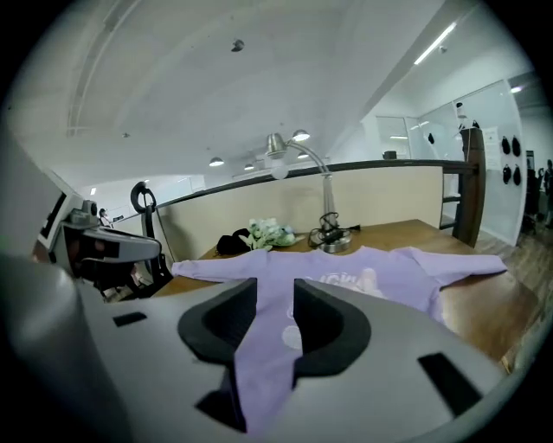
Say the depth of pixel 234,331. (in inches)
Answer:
2.9 in
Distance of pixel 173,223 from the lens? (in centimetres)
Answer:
77.3 cm
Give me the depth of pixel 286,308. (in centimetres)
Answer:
22.7 cm
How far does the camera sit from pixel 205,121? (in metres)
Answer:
2.840 m
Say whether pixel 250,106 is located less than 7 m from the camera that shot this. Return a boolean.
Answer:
True
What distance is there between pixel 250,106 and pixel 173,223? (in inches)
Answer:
144.6 in
